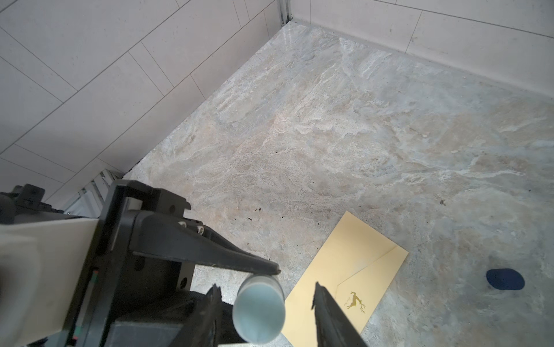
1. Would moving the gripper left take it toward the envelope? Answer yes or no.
No
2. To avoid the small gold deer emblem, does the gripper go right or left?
Left
